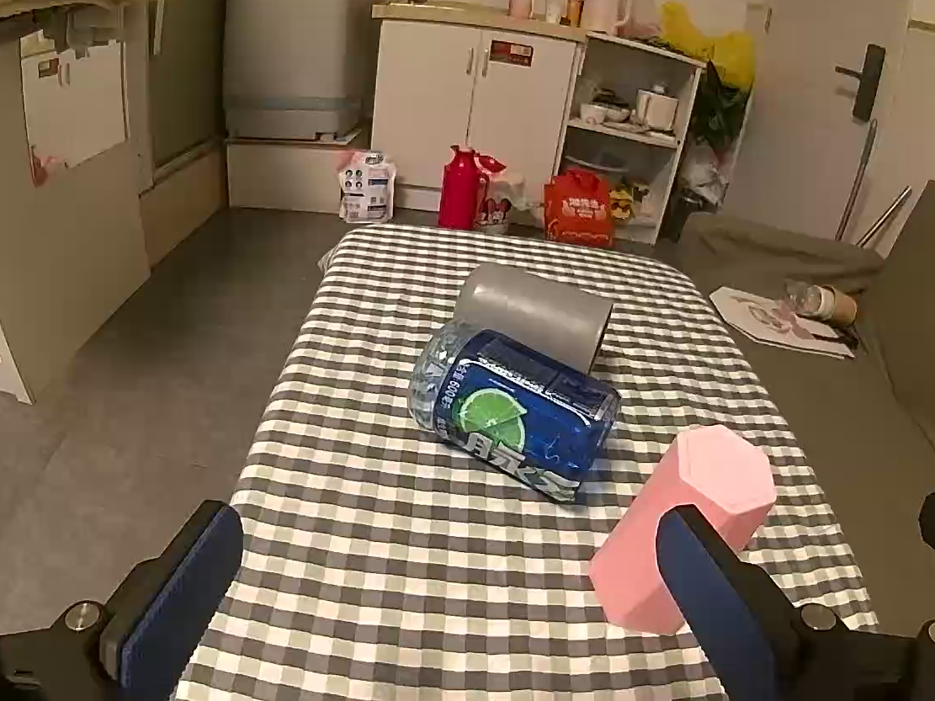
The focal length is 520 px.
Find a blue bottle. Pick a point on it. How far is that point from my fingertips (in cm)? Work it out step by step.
Where the fingertips would meet: at (447, 496), depth ≈ 13.1 cm
Blue bottle: at (520, 410), depth ≈ 26.8 cm
Ahead = object depth - fingertip depth = 26.8 - 13.1 = 13.7 cm
Right of the fingertips ≈ 3.8 cm
Down from the fingertips ≈ -0.9 cm
Total distance = √(ahead² + right² + down²) = √(13.7² + 3.8² + (-0.9)²) = 14.2 cm
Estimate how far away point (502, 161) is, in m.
1.84
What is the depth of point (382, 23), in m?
1.55
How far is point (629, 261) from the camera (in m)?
0.57
